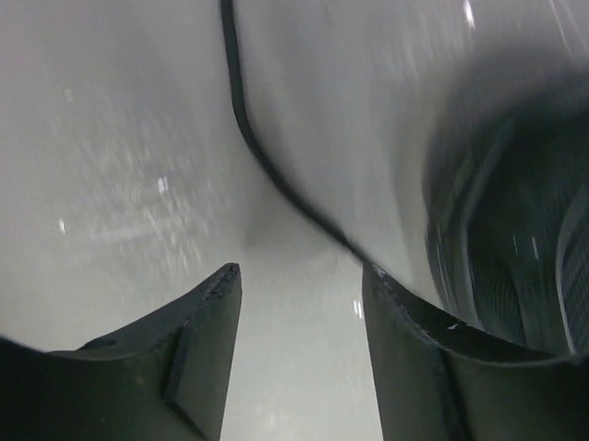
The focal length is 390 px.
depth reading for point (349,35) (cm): 13
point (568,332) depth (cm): 10
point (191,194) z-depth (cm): 15
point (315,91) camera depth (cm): 13
